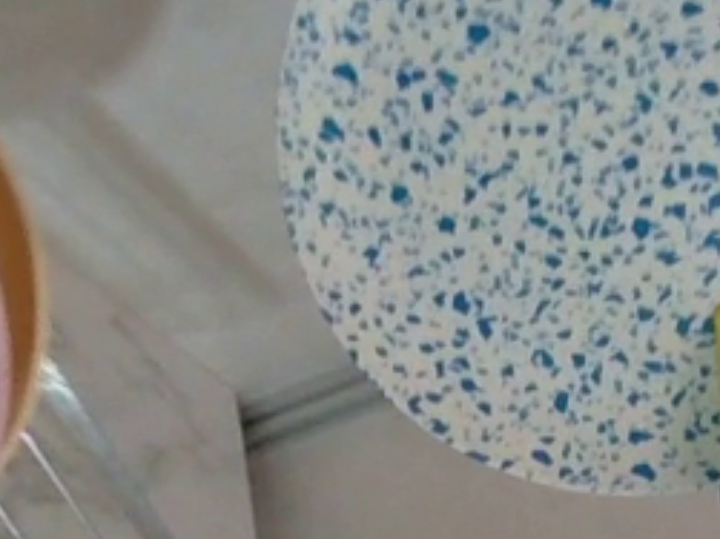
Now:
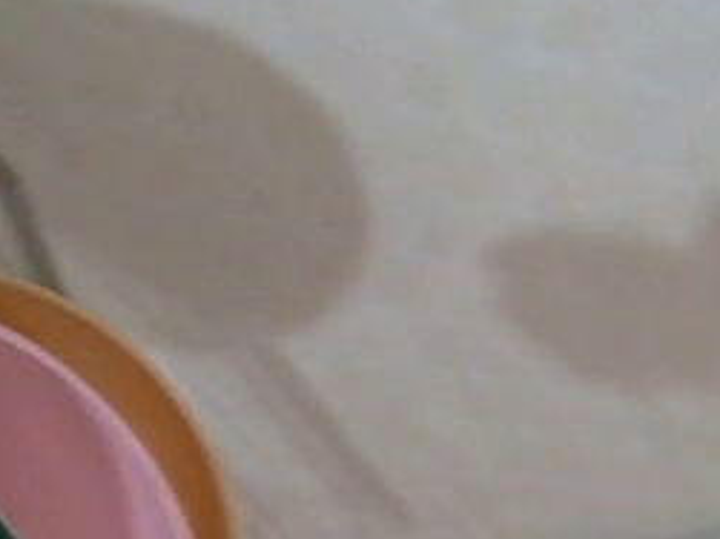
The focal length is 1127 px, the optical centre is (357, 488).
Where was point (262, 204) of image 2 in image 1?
out of view
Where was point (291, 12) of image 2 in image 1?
out of view
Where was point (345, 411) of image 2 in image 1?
[185, 170]
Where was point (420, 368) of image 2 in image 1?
[255, 107]
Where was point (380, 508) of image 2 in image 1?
[244, 282]
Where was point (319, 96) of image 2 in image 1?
out of view
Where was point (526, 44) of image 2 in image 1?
out of view
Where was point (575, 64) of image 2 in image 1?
out of view
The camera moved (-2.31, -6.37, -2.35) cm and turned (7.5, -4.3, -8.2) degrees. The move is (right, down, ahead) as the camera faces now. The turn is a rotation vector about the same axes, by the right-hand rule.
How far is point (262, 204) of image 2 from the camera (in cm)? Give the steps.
Same point in image 1: out of view, so can't triangulate
Depth ≈ 59.2 cm
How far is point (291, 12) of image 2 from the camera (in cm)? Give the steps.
Same point in image 1: out of view, so can't triangulate
Depth ≈ 49.5 cm
